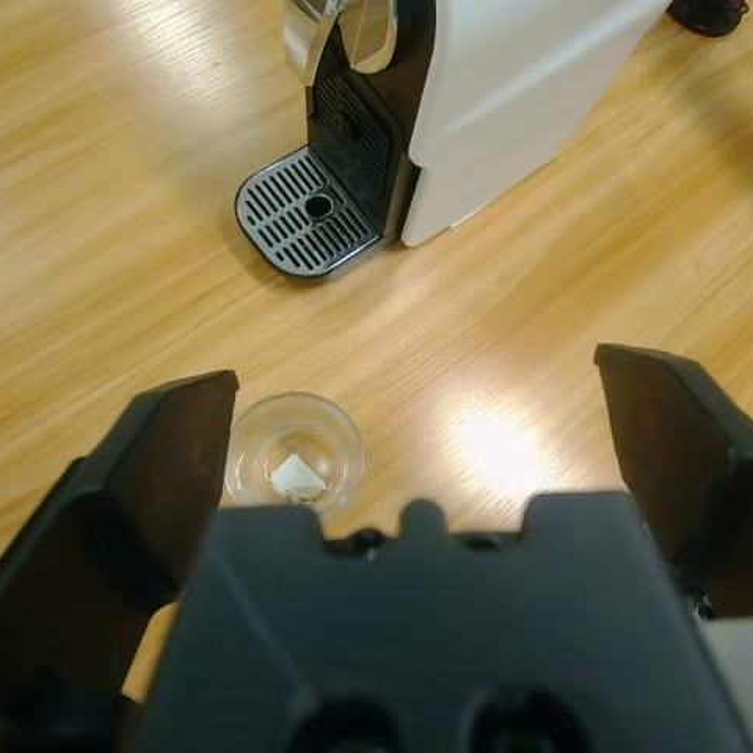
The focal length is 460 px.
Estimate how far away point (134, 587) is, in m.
0.086
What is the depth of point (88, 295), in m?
0.305
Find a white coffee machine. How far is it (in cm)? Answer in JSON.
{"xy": [441, 101], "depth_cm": 21.1}
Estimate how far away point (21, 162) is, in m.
0.310
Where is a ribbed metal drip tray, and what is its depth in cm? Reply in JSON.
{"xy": [298, 215], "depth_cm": 31.6}
